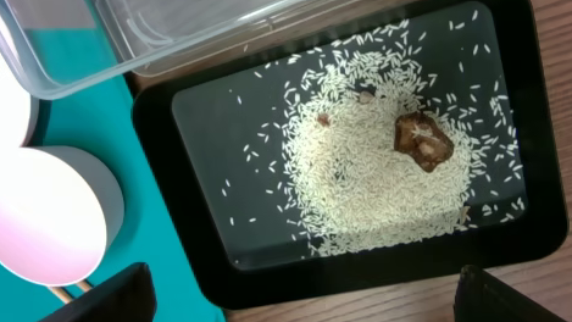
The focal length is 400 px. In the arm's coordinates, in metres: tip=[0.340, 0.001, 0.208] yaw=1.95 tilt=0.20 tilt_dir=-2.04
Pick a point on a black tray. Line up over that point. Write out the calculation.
Black tray: at (253, 272)
Spot straight below the gripper: (342, 111)
Error right in the image ≈ -0.074 m
Error up in the image ≈ -0.146 m
Image right, in the arm's axes = (cos(yaw), sin(yaw)) = (cos(1.95), sin(1.95)) = (-0.370, 0.929)
Image up, in the arm's axes = (-sin(yaw), cos(yaw)) = (-0.929, -0.370)
Move = error right × image right + error up × image up = -0.074 × (-0.370, 0.929) + (-0.146) × (-0.929, -0.370) = (0.163, -0.015) m
New position = tip + move = (0.340, 0.001) + (0.163, -0.015) = (0.503, -0.014) m
Length of the move = √(0.163² + (-0.015)²) = 0.164 m
Lined up already (within 0.02 m)? 0.164 ≥ 0.02, so no
